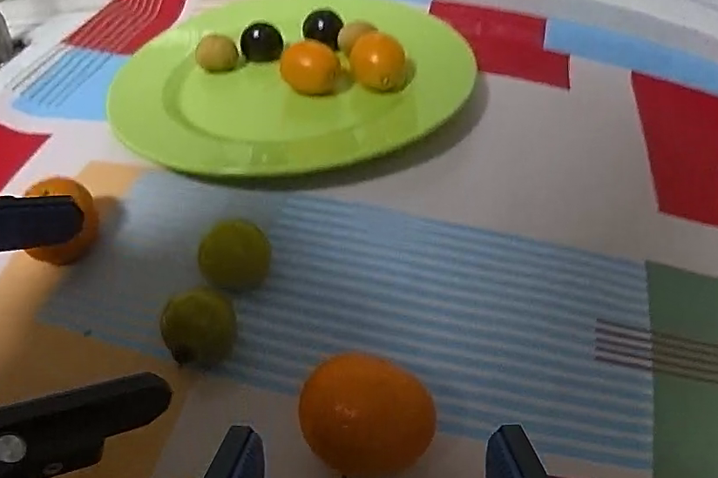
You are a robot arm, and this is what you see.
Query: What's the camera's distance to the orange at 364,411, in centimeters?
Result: About 14.3 cm
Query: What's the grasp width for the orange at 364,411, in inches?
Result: About 1.5 in
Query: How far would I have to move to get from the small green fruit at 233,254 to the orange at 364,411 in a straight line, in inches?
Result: About 3.5 in
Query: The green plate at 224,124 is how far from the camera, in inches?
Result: About 10.9 in
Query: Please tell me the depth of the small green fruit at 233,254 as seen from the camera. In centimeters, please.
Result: About 19.8 cm
